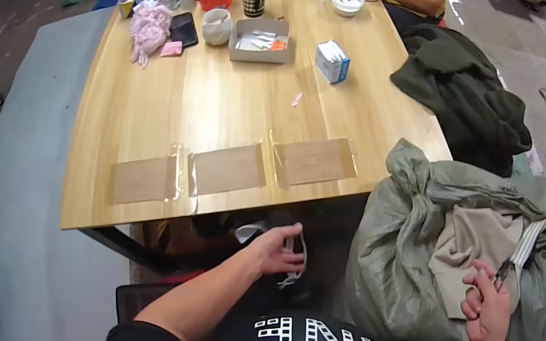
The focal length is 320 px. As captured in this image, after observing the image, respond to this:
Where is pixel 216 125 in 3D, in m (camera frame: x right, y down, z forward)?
(-0.137, -0.108, 0.752)

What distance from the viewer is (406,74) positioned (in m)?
0.825

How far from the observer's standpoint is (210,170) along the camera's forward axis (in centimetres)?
70.5

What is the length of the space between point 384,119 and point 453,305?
0.493 metres

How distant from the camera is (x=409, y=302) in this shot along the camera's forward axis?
43.8 centimetres

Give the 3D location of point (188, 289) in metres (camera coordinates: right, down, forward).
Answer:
(-0.119, 0.156, 0.397)

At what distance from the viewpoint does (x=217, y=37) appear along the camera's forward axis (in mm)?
824

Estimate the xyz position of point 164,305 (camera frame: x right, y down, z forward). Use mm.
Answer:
(-141, 163, 355)

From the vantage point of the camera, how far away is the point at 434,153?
710 mm

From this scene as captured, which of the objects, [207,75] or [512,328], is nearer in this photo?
[512,328]

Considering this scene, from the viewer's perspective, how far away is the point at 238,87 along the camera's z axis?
31.82 inches

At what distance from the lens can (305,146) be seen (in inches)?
28.70

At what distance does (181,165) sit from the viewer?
0.710m

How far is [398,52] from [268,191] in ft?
1.958

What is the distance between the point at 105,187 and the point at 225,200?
303mm

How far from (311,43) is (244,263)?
0.679 m

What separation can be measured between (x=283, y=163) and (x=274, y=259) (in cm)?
24.8

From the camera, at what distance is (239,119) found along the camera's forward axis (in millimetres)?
761

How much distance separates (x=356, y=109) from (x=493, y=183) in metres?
0.395
